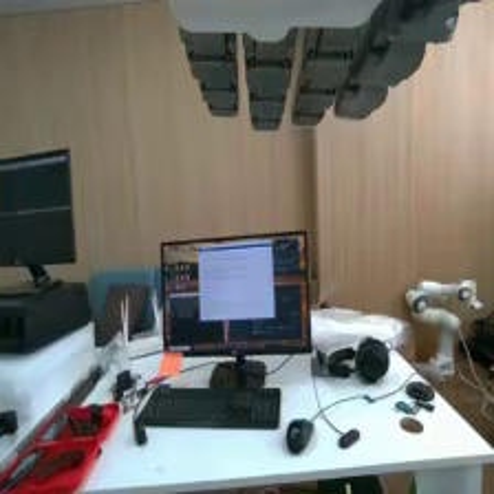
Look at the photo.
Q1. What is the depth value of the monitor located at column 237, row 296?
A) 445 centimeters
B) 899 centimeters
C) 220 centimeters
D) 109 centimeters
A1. D)

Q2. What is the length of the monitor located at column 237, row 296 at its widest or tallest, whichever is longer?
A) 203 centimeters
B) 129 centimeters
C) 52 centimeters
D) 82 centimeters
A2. C)

